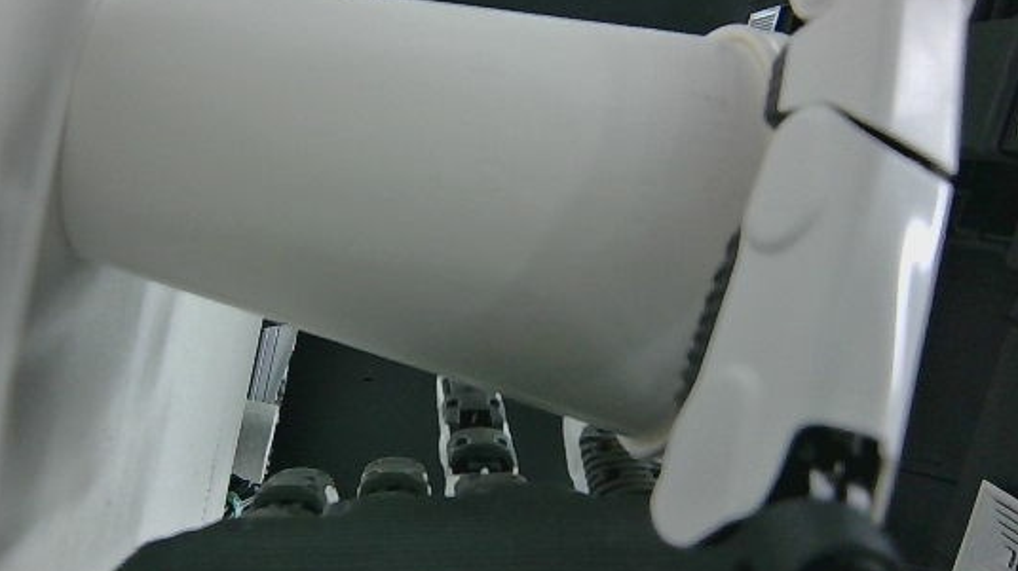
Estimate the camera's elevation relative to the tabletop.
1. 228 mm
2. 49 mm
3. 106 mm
2
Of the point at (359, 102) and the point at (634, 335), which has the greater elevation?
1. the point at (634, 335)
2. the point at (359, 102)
1
